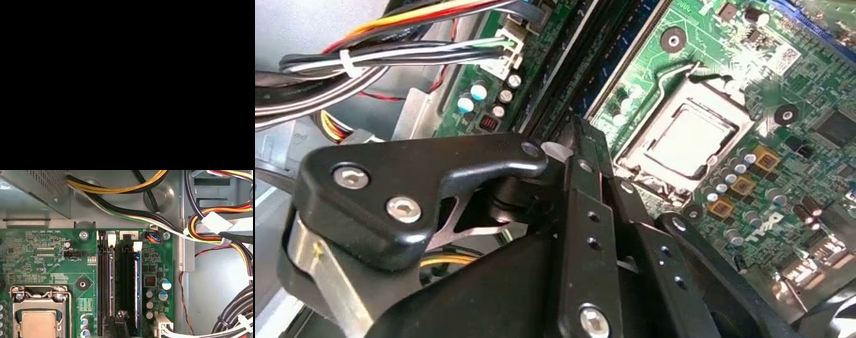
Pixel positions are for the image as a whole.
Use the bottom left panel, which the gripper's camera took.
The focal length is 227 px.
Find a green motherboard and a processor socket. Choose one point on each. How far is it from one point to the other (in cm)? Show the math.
Green motherboard: pixel (44, 251), depth ~ 20.0 cm
Processor socket: pixel (37, 325), depth ~ 19.4 cm
Difference across the image ~ 6.4 cm
Depth difference = 20.0 - 19.4 = 0.6 cm
Distance = sqrt(difference across the image**2 + depth difference**2) = sqrt(6.4**2 + 0.6**2) = 6.4 cm
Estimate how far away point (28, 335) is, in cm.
19.4
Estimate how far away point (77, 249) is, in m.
0.20
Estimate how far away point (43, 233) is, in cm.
20.1
